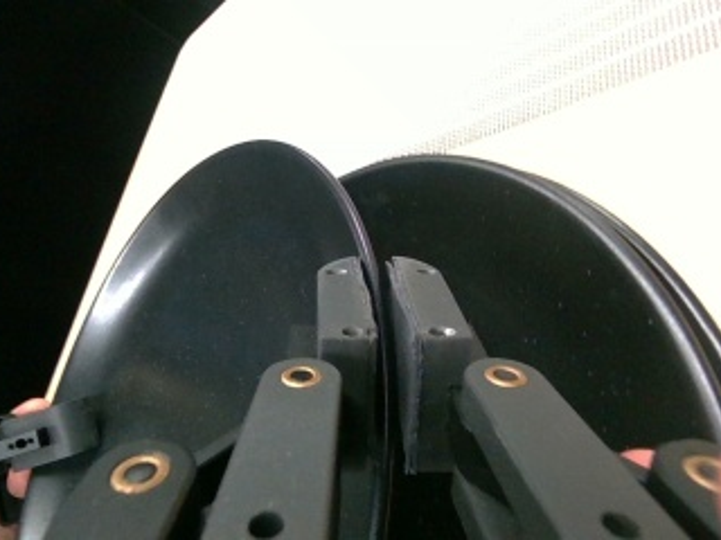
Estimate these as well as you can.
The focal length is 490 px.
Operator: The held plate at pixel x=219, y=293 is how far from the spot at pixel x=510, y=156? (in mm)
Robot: 128 mm
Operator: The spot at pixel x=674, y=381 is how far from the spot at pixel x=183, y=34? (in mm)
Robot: 1500 mm
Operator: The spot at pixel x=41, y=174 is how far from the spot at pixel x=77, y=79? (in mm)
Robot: 251 mm
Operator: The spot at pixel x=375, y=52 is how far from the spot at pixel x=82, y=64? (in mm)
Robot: 1158 mm
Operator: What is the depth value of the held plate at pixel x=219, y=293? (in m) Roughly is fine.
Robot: 0.20 m
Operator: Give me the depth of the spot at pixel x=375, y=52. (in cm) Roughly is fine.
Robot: 29 cm
